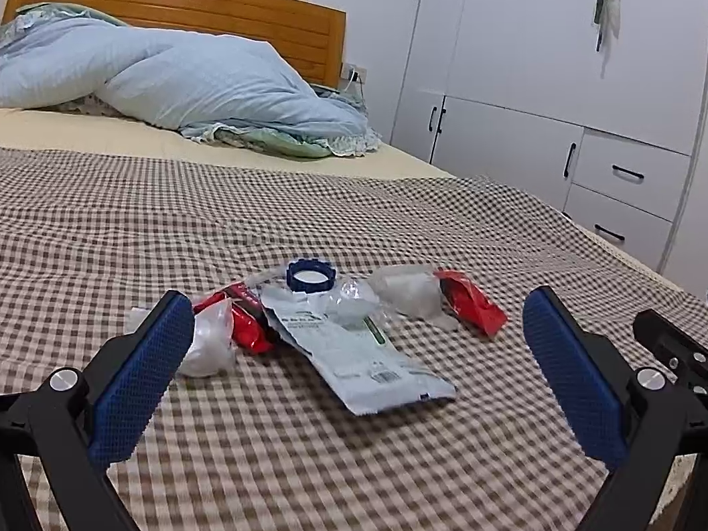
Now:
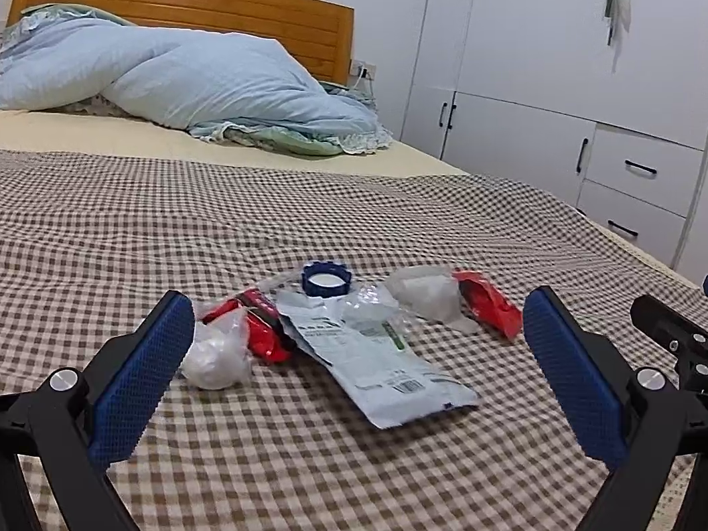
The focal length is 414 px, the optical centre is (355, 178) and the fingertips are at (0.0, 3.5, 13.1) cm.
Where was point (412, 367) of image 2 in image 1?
[391, 359]
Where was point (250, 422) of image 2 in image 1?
[234, 408]
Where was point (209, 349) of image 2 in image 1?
[196, 337]
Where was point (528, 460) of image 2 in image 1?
[503, 451]
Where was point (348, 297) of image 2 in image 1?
[331, 293]
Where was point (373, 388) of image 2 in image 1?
[351, 377]
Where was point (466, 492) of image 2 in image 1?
[441, 480]
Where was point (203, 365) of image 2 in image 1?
[189, 352]
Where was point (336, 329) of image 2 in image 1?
[318, 322]
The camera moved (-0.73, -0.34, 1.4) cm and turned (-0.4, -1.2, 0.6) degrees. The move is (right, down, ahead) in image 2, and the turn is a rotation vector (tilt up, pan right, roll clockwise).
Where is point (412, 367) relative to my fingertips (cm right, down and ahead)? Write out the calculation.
Match in image 1: (391, 359)
Lens distortion: too large to triangulate
Depth by eye ≈ 28.4 cm
Right of the camera ≈ 4.3 cm
Down from the camera ≈ 14.1 cm
Offset = (right, down, depth) - fingertips = (4.3, 14.1, 28.4) - (0.0, 3.5, 13.1) = (4.3, 10.6, 15.3) cm
Would the fingertips close on that exact spot? no
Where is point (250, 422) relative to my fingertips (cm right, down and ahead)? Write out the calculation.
Match in image 1: (234, 408)
Lens distortion: too large to triangulate
Depth by eye ≈ 22.2 cm
Right of the camera ≈ -6.6 cm
Down from the camera ≈ 15.4 cm
Offset = (right, down, depth) - fingertips = (-6.6, 15.4, 22.2) - (0.0, 3.5, 13.1) = (-6.6, 11.9, 9.1) cm
Would the fingertips close on that exact spot? no
